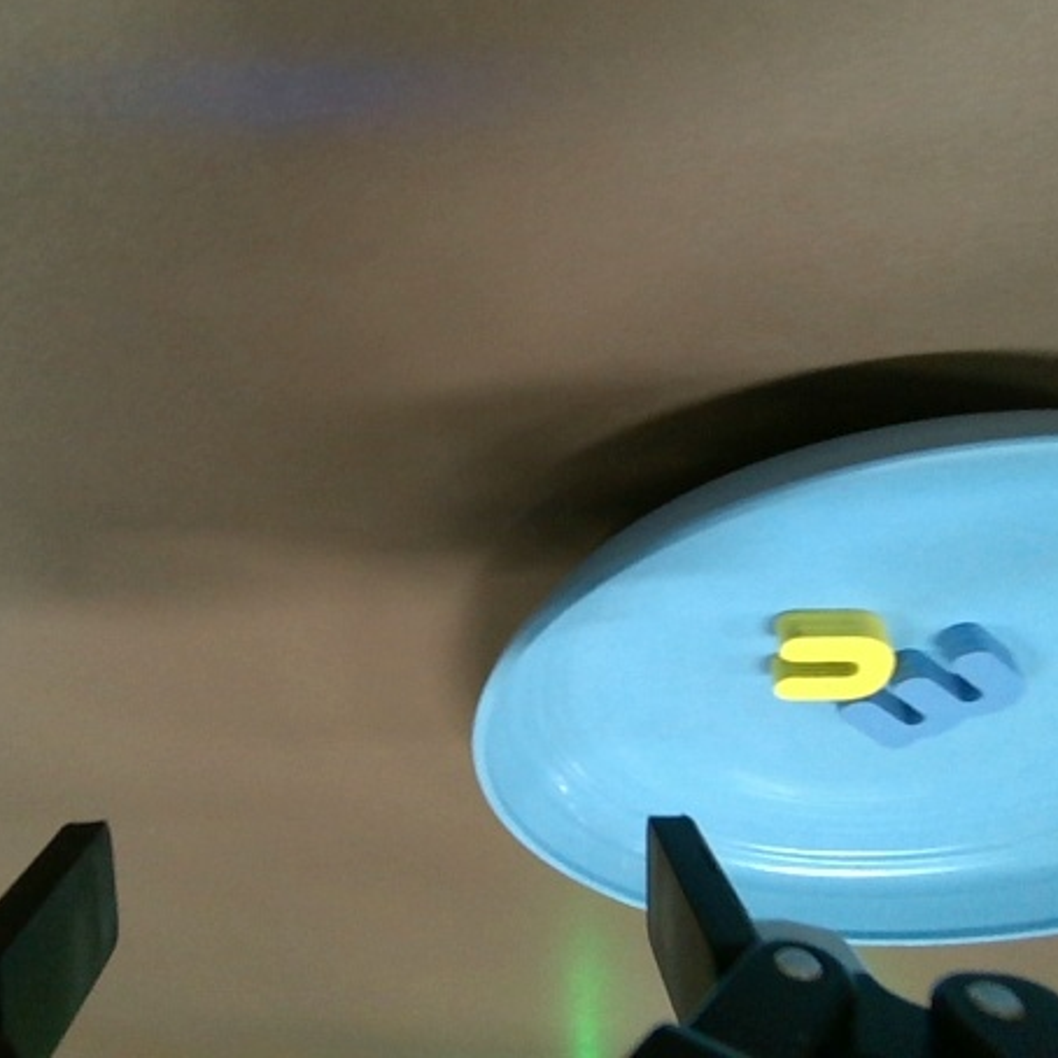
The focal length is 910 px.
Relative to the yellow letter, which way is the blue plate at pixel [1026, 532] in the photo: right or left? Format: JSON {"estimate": "right"}
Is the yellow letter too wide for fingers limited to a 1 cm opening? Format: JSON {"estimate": true}
